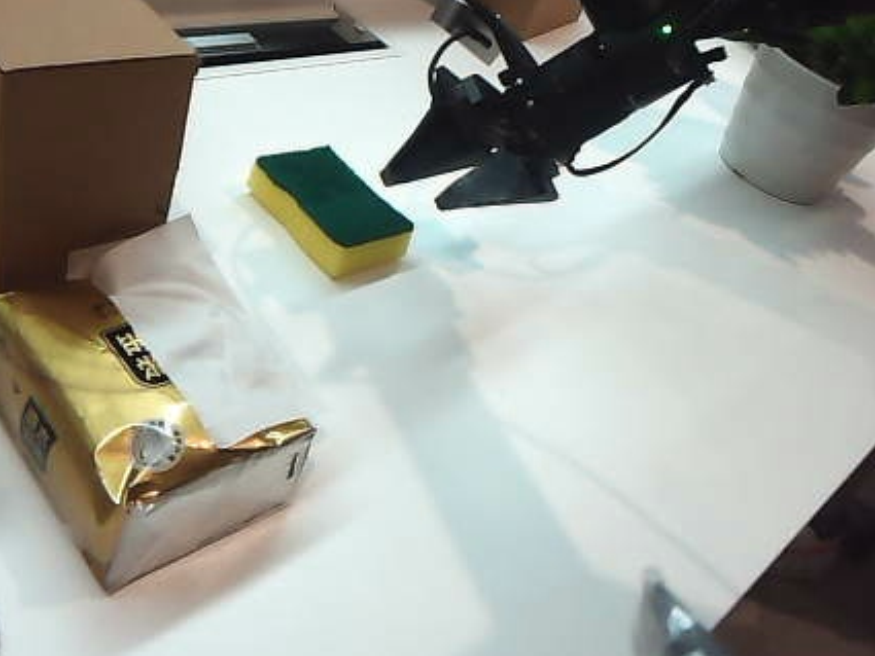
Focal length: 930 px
> As seen from the camera, a string stretched from the tissue pack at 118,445 to the gripper would run in which direction, left or right?
right
> Which direction, right or left, do you sweep the tissue pack to get it farther from the gripper, as the camera sees it?
left
> Which of the image's two halves, left or right, should you print if you want the box at 7,87 out of the print?
right
> Of the right or left border of the picture, which does the box at 7,87 sit nearer to?
left
